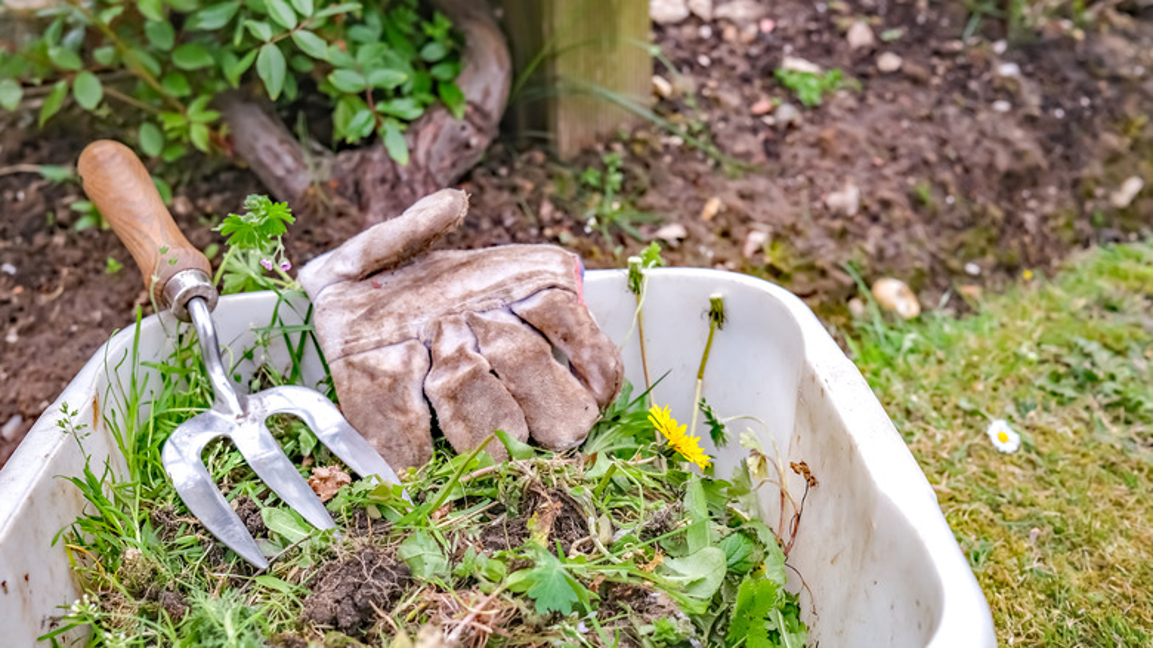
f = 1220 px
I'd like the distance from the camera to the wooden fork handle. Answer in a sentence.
The distance between the lens and the wooden fork handle is 69.1 centimeters.

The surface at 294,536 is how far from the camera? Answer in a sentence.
The surface at 294,536 has a depth from the camera of 62.6 centimeters.

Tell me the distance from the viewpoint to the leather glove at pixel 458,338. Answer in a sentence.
The range from the camera to the leather glove at pixel 458,338 is 68.9 centimeters.

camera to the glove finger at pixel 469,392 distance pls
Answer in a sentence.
From the lens, the glove finger at pixel 469,392 is about 68.1 centimeters away.

